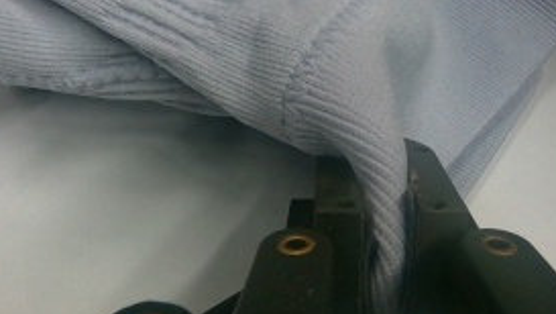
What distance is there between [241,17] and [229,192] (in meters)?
0.049

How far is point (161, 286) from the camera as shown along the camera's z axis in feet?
0.382

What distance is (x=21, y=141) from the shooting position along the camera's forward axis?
13.3cm

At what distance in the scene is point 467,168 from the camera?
0.402ft

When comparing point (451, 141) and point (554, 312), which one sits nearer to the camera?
point (554, 312)

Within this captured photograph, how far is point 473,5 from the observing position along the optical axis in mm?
135

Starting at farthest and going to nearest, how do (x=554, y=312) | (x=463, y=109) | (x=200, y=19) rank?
(x=463, y=109) > (x=200, y=19) > (x=554, y=312)

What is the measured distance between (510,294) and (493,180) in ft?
0.260

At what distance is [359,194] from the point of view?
0.278 ft

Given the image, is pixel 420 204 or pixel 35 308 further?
pixel 35 308

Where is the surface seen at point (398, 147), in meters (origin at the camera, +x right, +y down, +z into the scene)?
(0.025, -0.002, 0.090)

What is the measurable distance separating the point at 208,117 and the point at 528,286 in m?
0.091

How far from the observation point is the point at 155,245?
121 millimetres

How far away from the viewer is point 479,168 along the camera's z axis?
0.125 meters

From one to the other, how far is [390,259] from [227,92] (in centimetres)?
5.0

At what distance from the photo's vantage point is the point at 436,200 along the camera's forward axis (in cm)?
8.0

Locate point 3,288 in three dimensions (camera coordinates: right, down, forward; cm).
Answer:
(-6.6, 3.2, 11.5)

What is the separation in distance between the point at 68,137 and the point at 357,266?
0.095 metres

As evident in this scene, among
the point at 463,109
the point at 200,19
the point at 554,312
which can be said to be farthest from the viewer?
the point at 463,109

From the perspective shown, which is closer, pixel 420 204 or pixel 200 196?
pixel 420 204

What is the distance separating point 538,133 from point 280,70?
9.8 cm

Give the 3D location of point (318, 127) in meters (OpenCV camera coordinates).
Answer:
(0.009, -0.006, 0.094)

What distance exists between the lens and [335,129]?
91mm
